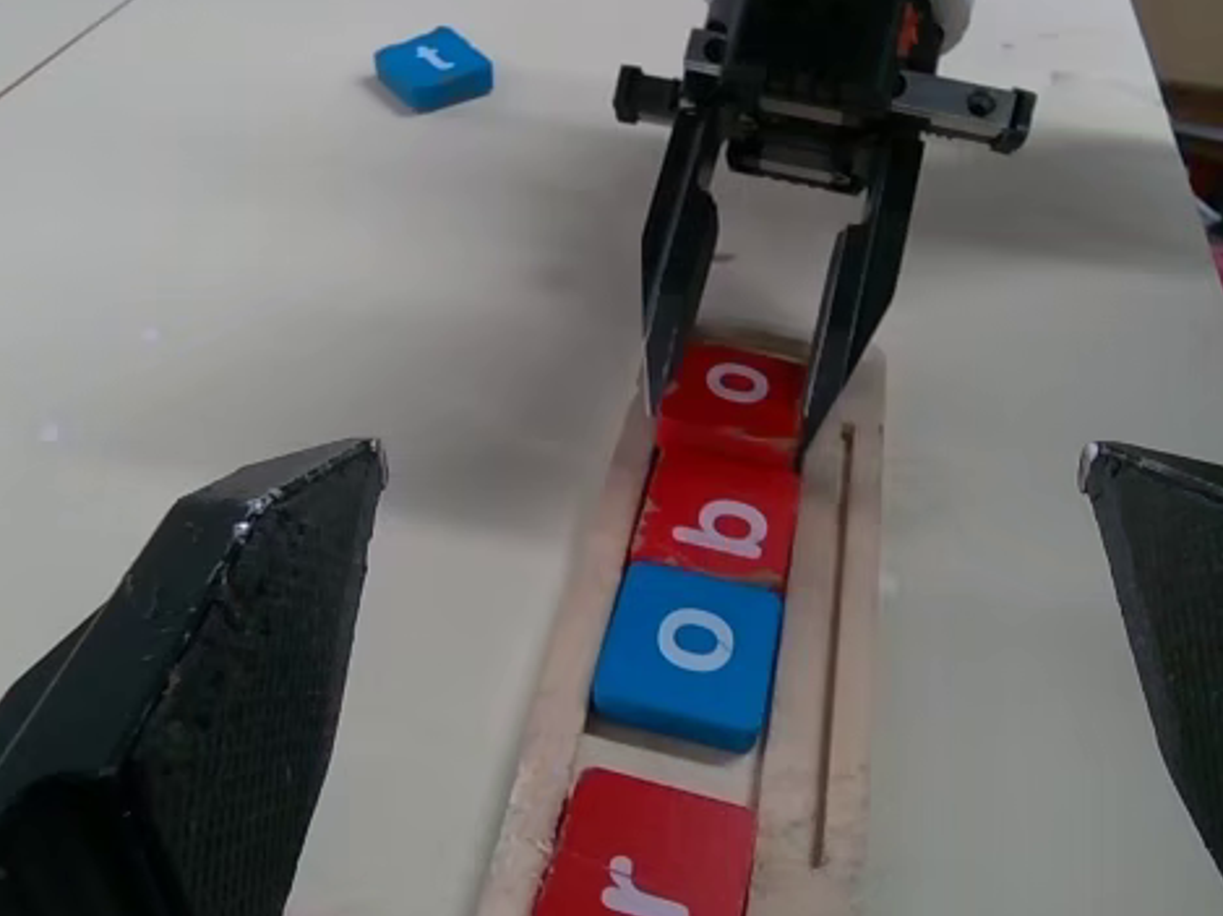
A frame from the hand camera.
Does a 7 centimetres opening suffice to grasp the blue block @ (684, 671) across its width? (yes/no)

Yes

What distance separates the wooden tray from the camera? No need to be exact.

Somewhere near 18 centimetres.

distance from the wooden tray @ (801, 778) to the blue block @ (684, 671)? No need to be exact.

Best guess: 3 centimetres.

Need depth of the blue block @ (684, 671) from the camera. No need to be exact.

It's 19 centimetres away.

